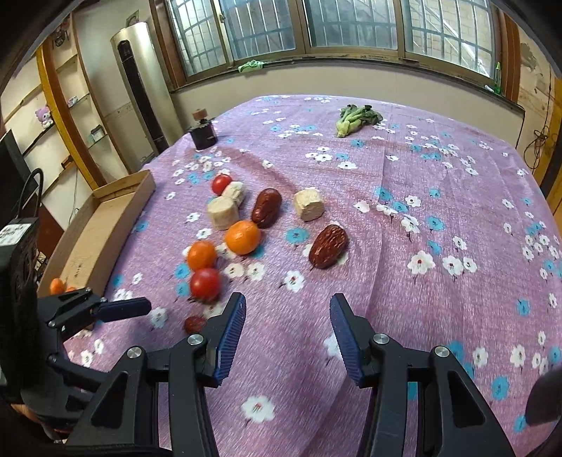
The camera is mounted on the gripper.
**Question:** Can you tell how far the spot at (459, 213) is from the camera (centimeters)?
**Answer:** Its depth is about 20.6cm.

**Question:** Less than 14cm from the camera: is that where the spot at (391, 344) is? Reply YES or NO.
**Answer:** YES.

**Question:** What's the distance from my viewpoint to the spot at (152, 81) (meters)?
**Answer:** It's roughly 1.212m from the lens.

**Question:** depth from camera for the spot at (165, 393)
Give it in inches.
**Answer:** It's about 5.3in away.

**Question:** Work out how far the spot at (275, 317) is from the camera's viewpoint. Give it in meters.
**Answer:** Close to 0.172m.

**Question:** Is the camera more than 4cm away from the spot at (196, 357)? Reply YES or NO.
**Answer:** YES.

